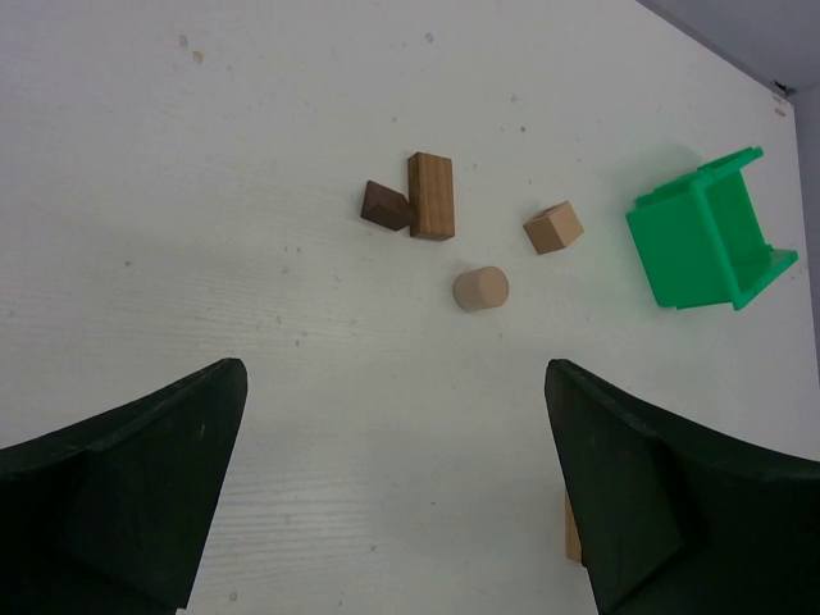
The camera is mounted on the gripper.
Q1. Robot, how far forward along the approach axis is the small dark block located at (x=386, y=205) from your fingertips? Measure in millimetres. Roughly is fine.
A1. Roughly 189 millimetres.

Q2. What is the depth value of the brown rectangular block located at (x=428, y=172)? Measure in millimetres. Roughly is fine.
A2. Roughly 353 millimetres.

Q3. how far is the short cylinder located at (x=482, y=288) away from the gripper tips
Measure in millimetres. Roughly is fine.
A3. Roughly 210 millimetres.

